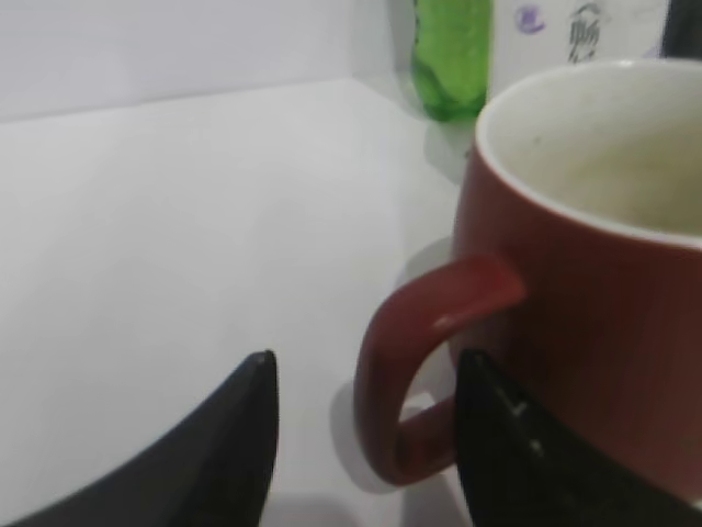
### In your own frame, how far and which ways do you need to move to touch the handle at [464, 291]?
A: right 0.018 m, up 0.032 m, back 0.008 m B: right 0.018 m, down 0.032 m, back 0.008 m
A

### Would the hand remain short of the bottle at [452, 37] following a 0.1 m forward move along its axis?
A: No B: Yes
B

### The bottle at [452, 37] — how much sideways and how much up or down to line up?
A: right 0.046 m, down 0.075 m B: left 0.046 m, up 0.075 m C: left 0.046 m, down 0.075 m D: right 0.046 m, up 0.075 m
D

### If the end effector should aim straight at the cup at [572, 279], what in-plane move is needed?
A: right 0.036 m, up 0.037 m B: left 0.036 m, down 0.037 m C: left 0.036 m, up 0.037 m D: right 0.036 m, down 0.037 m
A

